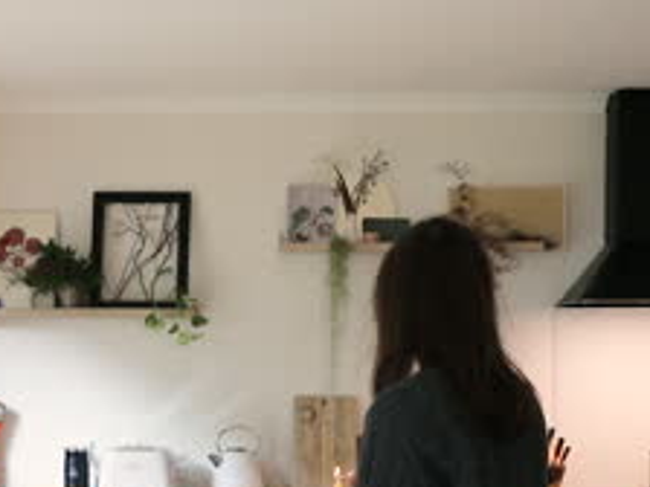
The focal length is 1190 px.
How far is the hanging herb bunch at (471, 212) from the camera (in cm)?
435.2
